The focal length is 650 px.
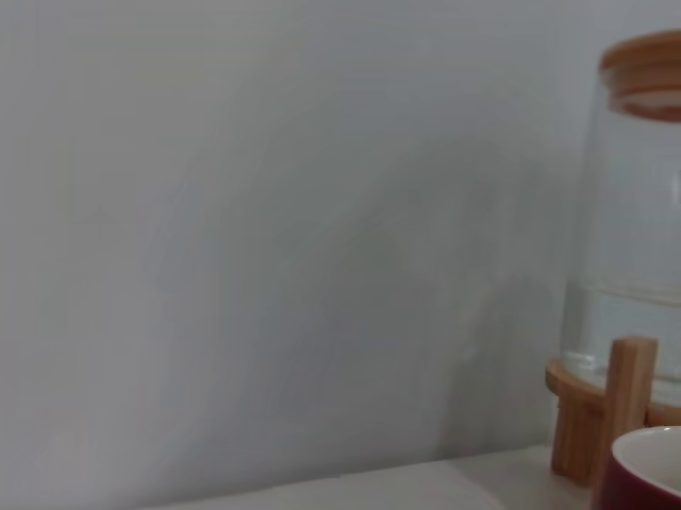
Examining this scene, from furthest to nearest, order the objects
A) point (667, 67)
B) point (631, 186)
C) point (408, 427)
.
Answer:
point (408, 427), point (631, 186), point (667, 67)

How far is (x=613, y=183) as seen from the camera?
430mm

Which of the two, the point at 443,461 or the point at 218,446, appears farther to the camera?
the point at 443,461

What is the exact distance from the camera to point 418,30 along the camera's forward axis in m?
0.47

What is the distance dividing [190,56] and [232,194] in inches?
3.49

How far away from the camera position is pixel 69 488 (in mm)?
404

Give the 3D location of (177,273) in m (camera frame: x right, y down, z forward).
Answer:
(-0.100, 0.010, 0.416)

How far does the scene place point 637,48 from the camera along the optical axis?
375mm

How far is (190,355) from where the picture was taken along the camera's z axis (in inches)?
16.84

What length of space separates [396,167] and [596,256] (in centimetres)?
15.1

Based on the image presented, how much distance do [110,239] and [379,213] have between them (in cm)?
19.0

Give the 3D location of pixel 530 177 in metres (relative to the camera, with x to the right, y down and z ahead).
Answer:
(0.163, -0.066, 0.539)

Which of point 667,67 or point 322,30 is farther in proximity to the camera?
point 322,30

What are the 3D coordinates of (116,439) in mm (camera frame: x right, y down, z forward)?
(-137, 115, 413)

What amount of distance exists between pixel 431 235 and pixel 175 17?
0.788 ft

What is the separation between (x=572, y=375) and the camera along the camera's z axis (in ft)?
1.38

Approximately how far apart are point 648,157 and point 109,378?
36.8 cm

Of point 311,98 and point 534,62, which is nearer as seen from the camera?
point 311,98

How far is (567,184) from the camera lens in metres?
0.56

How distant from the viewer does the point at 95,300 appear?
39.6 cm

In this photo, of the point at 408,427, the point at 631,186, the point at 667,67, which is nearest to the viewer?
the point at 667,67

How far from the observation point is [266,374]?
1.490ft

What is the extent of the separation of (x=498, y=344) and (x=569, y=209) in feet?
0.44
